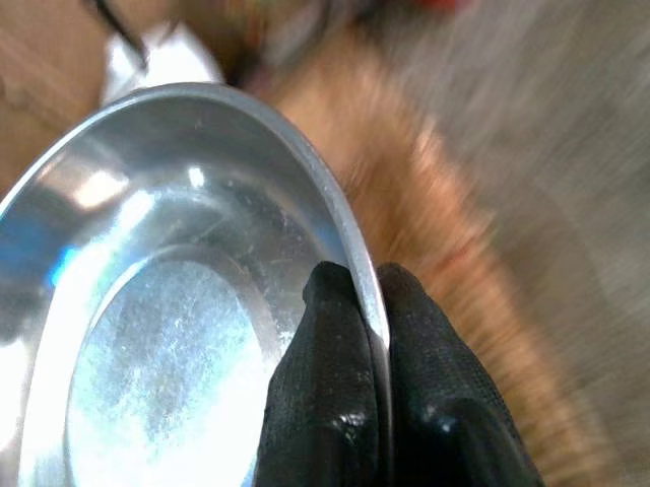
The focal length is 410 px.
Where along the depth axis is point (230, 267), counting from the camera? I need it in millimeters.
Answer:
About 140 mm.
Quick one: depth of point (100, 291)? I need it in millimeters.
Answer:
About 167 mm.
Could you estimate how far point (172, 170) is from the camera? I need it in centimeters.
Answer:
About 15.3 cm.
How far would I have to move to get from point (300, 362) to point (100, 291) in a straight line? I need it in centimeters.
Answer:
About 13.5 cm.
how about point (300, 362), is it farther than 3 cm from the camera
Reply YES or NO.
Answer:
YES.
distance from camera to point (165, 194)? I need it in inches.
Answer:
About 6.3 in.
